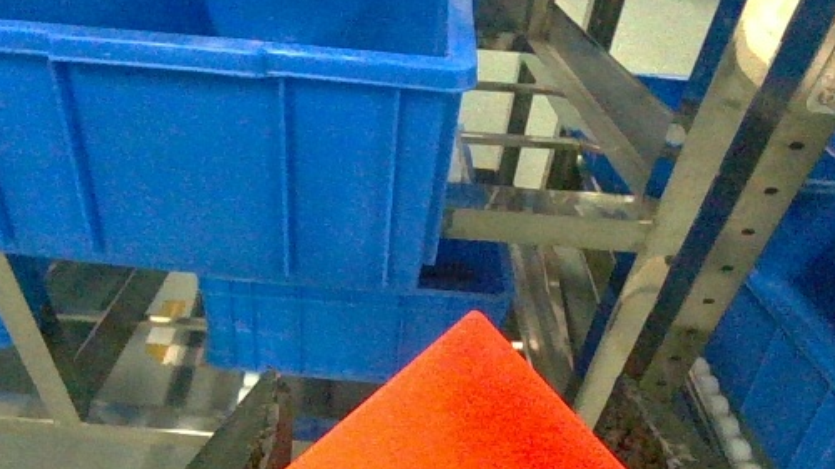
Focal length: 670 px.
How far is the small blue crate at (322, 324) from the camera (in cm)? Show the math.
True size ≈ 41.8 cm
Edges: (208, 343), (511, 295)
Size in the image = √((511 - 208)² + (343 - 295)²) = 307 px
Distance from the camera = focal length · true size / size in the image = 670 · 41.8 / 307 = 91.2 cm
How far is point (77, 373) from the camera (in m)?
0.846
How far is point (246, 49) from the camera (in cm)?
35.7
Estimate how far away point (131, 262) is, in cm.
46.7
